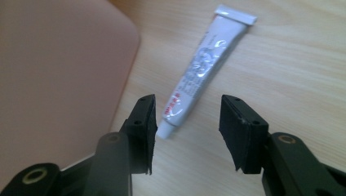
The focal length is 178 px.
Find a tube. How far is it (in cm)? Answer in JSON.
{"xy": [205, 59], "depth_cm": 15.7}
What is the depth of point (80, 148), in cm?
16.2
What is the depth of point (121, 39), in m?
0.157
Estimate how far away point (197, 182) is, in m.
0.179
